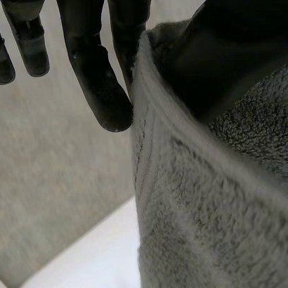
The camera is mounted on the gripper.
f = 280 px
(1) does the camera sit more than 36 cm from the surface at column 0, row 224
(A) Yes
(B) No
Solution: A
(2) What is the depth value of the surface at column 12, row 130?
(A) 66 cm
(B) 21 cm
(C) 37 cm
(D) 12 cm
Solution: A
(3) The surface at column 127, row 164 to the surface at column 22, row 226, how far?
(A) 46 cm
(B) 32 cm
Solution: B
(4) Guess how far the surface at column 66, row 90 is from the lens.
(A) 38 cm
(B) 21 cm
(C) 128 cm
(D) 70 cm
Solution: D
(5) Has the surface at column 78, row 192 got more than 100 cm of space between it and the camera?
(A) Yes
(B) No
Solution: B
